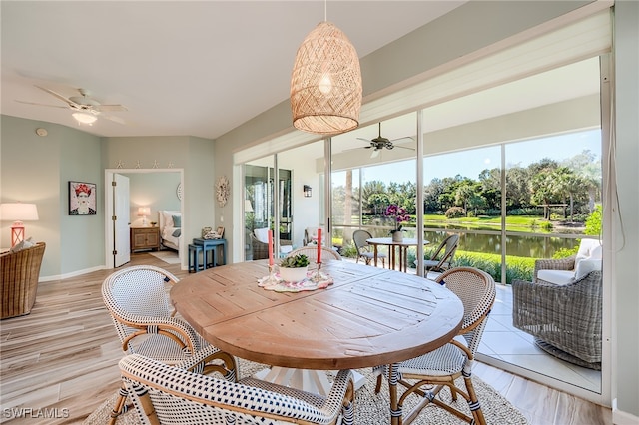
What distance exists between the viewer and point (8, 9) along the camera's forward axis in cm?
213

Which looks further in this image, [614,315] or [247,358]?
[614,315]

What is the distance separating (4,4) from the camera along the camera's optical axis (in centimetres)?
209

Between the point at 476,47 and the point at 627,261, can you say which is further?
the point at 476,47

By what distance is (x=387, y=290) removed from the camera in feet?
5.16

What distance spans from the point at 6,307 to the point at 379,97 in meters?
4.79

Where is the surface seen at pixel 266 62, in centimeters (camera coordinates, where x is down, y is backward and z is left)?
(-159, -296, 57)

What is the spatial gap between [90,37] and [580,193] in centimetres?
487

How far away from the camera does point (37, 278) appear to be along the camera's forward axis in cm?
349

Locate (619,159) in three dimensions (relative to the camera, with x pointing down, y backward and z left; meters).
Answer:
(-0.31, -1.60, -1.72)

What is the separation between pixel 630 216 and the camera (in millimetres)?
1559

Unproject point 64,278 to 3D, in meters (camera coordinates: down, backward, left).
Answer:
(1.20, -5.04, 4.61)

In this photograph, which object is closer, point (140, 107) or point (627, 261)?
point (627, 261)

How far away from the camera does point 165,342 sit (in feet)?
5.39

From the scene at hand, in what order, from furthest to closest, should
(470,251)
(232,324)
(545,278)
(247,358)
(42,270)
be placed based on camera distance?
1. (42,270)
2. (470,251)
3. (545,278)
4. (232,324)
5. (247,358)

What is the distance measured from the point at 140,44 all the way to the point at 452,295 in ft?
10.9

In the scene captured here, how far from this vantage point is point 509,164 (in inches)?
157

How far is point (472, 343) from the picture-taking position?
4.83 feet

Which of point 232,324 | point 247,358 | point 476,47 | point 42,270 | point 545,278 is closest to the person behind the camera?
point 247,358

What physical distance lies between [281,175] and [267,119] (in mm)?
1051

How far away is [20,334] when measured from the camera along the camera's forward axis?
9.31 feet

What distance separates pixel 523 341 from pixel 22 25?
5153 millimetres

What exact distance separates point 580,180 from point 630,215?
1.59m
